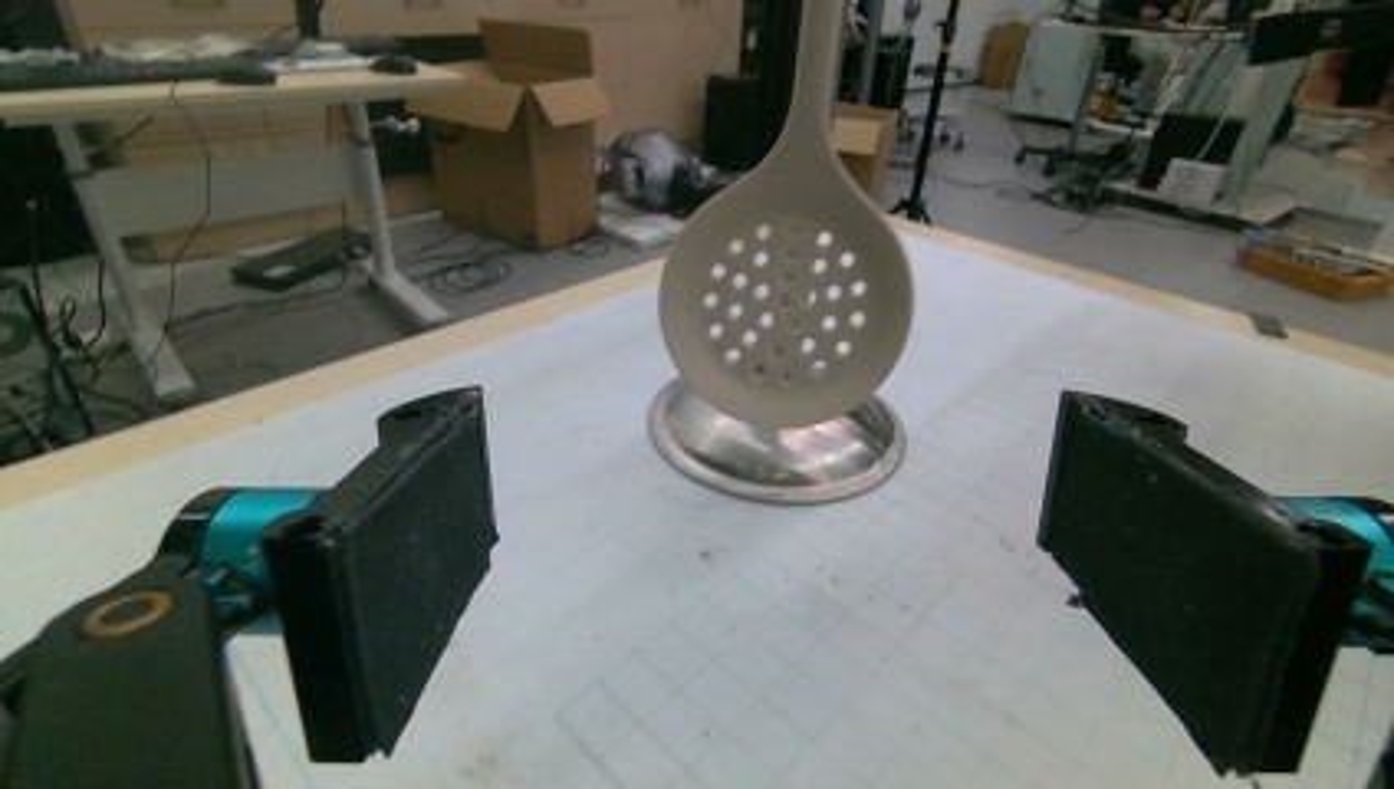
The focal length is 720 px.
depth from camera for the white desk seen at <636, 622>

29.2 centimeters

